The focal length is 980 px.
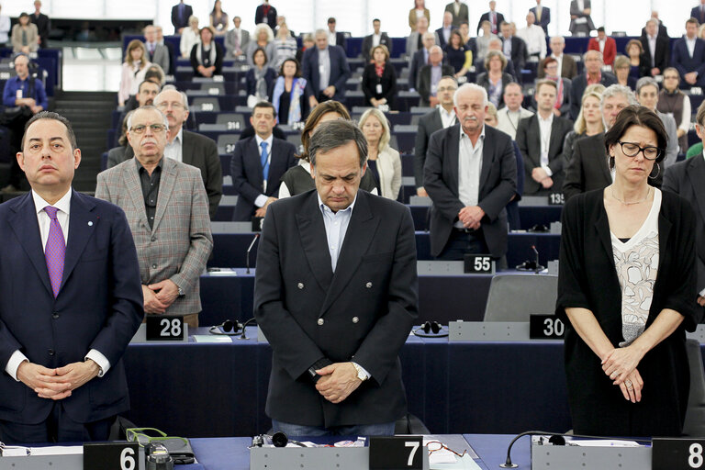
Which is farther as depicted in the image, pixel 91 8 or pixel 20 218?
pixel 91 8

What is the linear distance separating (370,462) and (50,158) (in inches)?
48.0

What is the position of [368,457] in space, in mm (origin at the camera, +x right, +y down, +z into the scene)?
(35, 483, 2119)

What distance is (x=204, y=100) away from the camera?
38.0 ft

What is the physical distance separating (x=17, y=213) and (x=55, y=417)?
1.85 feet

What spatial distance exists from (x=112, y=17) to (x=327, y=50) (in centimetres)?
932

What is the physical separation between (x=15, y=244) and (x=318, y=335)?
0.86m

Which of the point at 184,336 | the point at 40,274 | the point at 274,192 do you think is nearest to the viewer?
the point at 40,274

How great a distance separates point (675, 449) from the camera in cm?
212

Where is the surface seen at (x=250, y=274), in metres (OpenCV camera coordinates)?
(-0.51, 0.19, 4.83)

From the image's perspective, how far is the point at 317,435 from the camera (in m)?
2.54

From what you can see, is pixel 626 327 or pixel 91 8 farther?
pixel 91 8

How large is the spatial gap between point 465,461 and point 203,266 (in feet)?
4.96

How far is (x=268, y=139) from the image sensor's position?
5879mm

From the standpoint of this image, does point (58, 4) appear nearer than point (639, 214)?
No

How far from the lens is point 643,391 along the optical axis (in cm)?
260

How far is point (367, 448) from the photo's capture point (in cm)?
212

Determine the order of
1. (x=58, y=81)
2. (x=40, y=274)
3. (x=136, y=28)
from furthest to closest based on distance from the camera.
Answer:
(x=136, y=28) > (x=58, y=81) > (x=40, y=274)

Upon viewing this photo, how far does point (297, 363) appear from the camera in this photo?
2.48 meters

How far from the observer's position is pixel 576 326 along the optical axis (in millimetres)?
2643

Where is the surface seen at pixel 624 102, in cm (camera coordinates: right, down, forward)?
(124, -61, 446)

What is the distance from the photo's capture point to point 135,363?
346 centimetres

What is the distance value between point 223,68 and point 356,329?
485 inches
